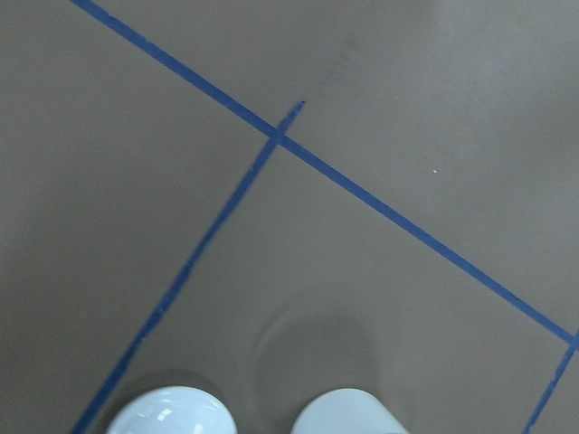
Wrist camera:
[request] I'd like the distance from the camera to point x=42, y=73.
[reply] 32.7 centimetres
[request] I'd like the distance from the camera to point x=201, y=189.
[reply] 35.5 centimetres
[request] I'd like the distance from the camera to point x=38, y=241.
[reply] 32.8 centimetres
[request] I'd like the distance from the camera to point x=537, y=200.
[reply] 43.4 centimetres
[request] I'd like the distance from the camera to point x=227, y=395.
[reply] 36.7 centimetres
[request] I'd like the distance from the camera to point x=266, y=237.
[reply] 37.0 centimetres
